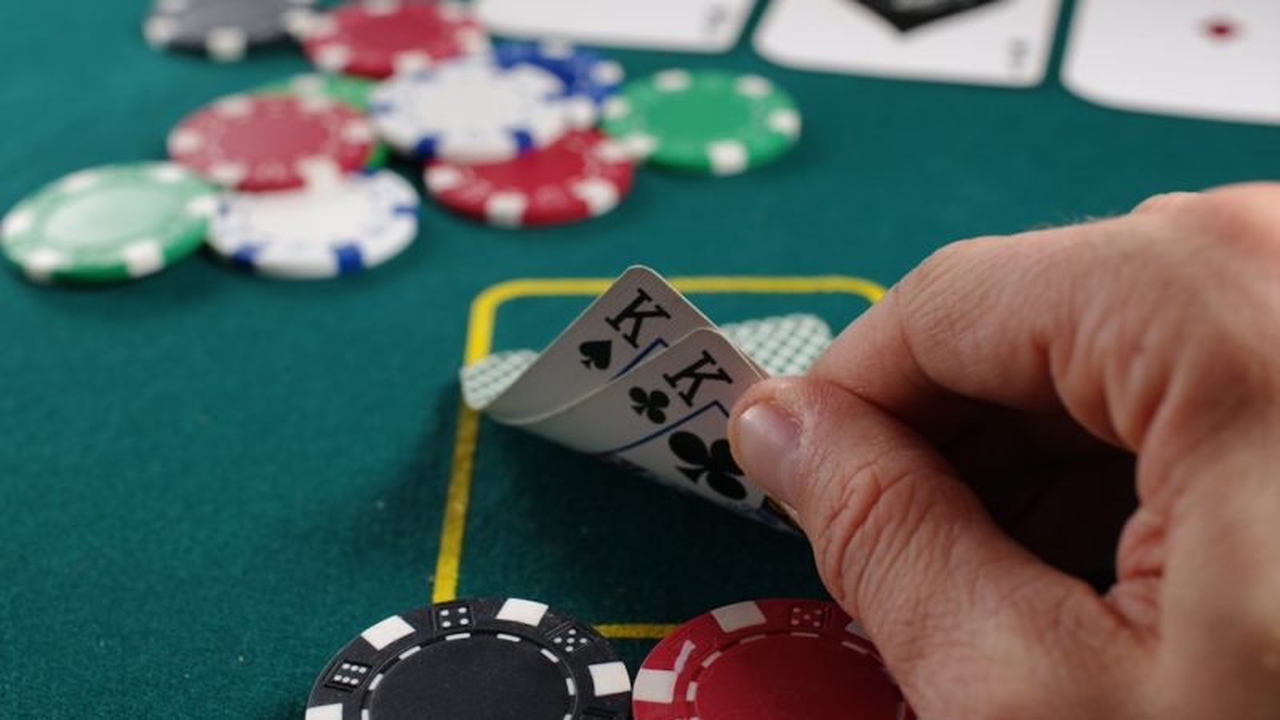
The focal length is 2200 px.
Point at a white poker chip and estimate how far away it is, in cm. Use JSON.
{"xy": [476, 111], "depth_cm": 42.2}
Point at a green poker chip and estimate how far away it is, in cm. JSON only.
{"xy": [704, 120], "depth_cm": 42.3}
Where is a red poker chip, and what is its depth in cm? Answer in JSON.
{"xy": [538, 183], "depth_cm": 40.2}
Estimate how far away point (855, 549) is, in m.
0.26
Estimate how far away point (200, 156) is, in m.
0.41
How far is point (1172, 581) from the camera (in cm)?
23.7
